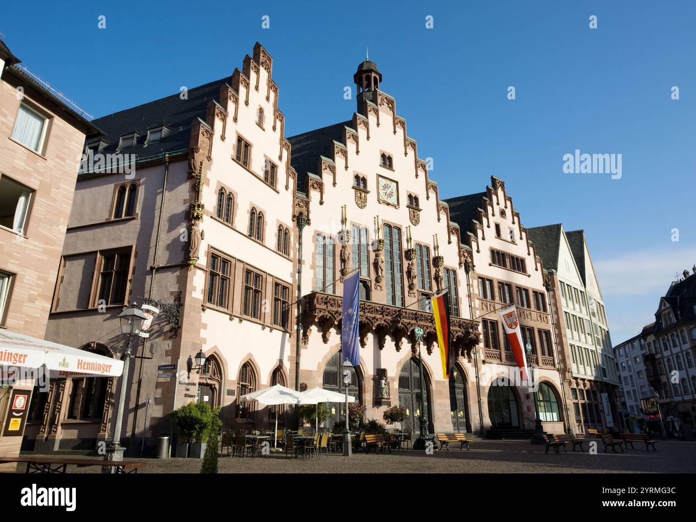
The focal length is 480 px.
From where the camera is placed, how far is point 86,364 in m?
11.3

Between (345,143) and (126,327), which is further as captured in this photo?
(345,143)

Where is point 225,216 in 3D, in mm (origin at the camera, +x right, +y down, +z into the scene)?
(-6398, -2322, 25237)

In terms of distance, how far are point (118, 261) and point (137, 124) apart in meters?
11.1

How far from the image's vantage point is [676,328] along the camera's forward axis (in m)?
74.0

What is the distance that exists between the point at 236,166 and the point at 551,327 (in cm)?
3403

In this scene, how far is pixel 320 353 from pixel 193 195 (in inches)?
482

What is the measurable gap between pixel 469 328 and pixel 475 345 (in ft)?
7.05

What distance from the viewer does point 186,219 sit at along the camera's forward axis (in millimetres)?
23113

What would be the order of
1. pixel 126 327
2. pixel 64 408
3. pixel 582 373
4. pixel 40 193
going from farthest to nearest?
pixel 582 373, pixel 64 408, pixel 40 193, pixel 126 327

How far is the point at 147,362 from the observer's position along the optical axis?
21.2 meters

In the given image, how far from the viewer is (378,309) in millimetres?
31843

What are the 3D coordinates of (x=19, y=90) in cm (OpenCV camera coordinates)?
(-1168, -606, 1726)

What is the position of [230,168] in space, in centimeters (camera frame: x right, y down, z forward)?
(-635, -496, 2608)

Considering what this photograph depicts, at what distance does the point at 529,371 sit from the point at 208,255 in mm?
29543

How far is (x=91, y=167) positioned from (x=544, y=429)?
38.2m

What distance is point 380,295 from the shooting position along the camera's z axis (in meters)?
33.4

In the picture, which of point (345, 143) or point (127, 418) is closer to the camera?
point (127, 418)

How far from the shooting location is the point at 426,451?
23390mm

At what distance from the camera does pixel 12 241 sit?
53.6 ft

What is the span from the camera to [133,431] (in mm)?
20272

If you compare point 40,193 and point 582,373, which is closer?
point 40,193

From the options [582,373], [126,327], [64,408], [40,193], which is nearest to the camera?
[126,327]
